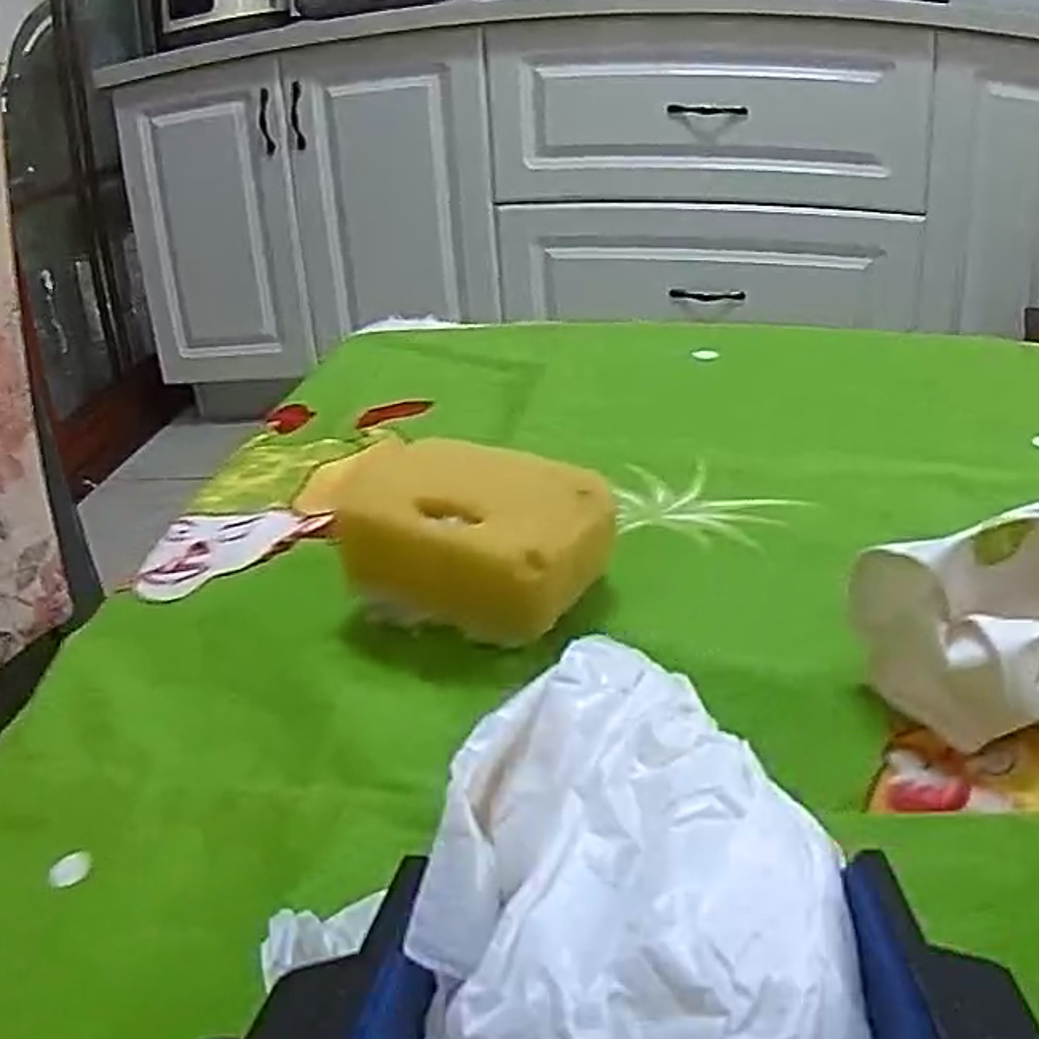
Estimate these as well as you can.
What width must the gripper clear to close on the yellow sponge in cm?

Close to 7.0 centimetres.

